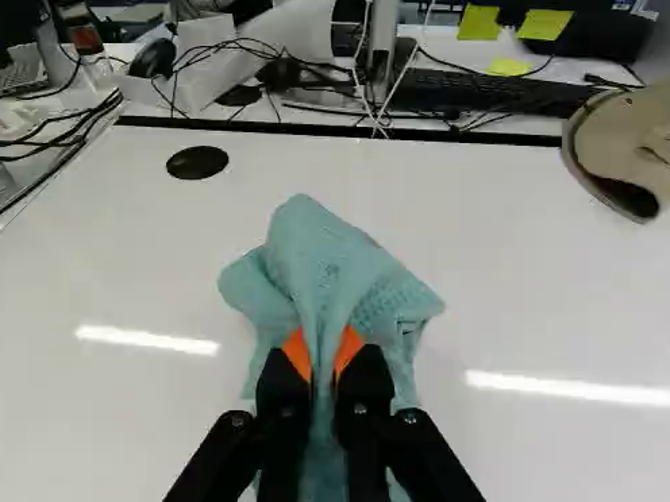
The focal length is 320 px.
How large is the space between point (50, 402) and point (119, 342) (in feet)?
0.201

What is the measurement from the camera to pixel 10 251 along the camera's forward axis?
1.045ft

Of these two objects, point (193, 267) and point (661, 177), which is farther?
point (661, 177)

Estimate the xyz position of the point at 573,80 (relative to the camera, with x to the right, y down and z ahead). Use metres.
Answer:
(0.467, -0.333, 0.680)

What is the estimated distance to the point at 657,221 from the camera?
403 millimetres

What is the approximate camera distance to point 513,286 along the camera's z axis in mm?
322

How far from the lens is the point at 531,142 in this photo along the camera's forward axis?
53.2 centimetres

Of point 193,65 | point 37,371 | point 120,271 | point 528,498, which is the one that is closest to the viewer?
point 528,498

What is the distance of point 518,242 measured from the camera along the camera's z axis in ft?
1.205

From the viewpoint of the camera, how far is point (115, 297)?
28.9cm

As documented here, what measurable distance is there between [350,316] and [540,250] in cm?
28.8

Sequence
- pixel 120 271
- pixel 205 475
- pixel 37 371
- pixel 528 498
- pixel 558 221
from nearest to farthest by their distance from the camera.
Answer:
pixel 205 475 < pixel 528 498 < pixel 37 371 < pixel 120 271 < pixel 558 221

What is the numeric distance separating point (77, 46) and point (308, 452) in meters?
0.897

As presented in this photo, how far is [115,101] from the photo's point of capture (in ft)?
2.118

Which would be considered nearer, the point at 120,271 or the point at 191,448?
the point at 191,448

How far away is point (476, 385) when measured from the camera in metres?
0.250

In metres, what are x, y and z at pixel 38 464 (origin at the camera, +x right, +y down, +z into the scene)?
(-0.200, 0.144, 0.191)

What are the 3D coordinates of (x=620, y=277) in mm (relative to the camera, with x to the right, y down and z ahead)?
(292, 28, 338)

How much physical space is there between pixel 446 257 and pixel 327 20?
0.505 metres

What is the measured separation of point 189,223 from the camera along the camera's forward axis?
0.367 meters

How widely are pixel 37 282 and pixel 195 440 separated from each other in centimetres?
23.3

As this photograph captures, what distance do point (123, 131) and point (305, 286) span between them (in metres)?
0.493

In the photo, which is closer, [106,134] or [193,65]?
[106,134]
